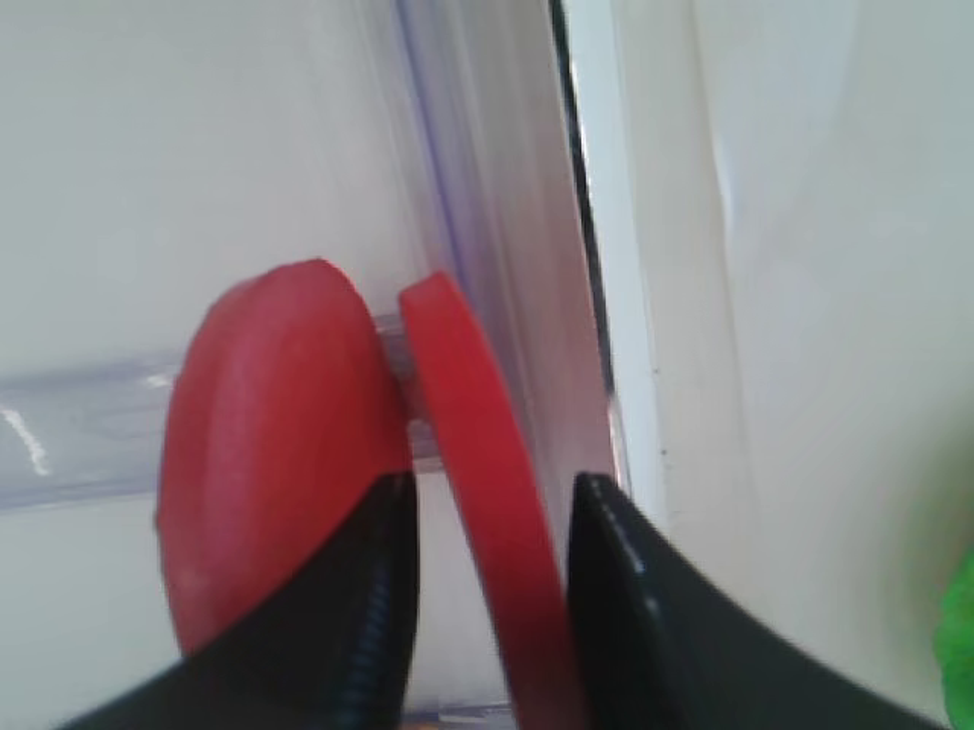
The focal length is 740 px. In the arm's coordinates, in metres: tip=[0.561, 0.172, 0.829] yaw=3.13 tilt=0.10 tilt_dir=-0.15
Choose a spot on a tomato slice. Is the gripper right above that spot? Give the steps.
Tomato slice: at (461, 384)
Spot straight below the gripper: (512, 384)
Offset right in the image: about -0.001 m
Offset up in the image: about 0.032 m
Image right, in the arm's axes = (cos(yaw), sin(yaw)) = (cos(3.13), sin(3.13)) = (-1.000, 0.012)
Image up, in the arm's axes = (-sin(yaw), cos(yaw)) = (-0.012, -1.000)
Move = offset right * image right + offset up * image up = -0.001 * (-1.000, 0.012) + 0.032 * (-0.012, -1.000) = (0.001, -0.032) m
Target = tip + move = (0.561, 0.172) + (0.001, -0.032) = (0.562, 0.140) m
Distance to move = sqrt(0.001^2 + (-0.032)^2) = 0.032 m
Lined up (within 0.02 m)? 0.032 >= 0.02, so no
